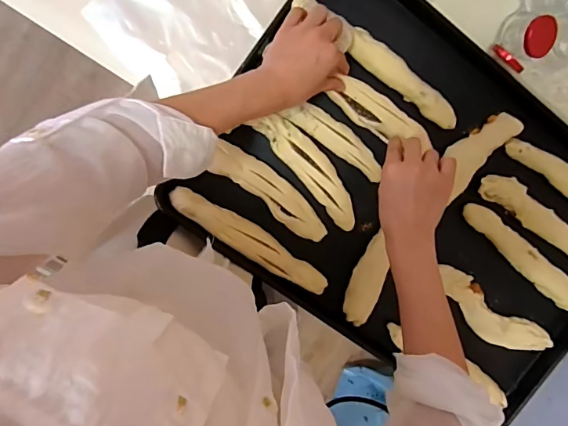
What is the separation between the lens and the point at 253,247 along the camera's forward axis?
1.880 feet

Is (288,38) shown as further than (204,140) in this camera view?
Yes

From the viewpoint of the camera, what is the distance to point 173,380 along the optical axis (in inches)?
8.75

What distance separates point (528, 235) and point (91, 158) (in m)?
0.563

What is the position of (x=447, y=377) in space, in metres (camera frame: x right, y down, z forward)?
(0.143, 0.144, 0.378)

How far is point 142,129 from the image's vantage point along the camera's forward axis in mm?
354

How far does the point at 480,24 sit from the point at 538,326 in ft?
1.420

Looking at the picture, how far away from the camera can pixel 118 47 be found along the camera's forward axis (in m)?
0.540

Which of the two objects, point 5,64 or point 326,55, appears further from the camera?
point 5,64

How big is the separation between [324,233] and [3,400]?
1.466 feet

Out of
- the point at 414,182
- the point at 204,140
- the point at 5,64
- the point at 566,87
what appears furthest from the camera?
the point at 5,64

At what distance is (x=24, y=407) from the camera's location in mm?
162

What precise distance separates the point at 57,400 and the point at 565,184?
641 mm

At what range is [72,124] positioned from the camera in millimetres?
319

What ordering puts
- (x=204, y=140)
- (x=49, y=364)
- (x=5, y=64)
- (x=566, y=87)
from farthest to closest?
(x=5, y=64)
(x=566, y=87)
(x=204, y=140)
(x=49, y=364)

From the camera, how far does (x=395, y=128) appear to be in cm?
55.7

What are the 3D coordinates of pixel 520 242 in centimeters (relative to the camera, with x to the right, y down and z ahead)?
(32.8, 4.1, 59.6)

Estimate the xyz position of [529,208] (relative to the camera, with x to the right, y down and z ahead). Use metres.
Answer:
(0.338, -0.006, 0.592)

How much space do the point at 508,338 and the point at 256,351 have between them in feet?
1.476

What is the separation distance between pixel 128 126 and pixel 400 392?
329 mm

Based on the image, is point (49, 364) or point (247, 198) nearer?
point (49, 364)

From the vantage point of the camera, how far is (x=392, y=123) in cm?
55.7

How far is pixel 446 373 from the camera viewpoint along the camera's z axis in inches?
14.94
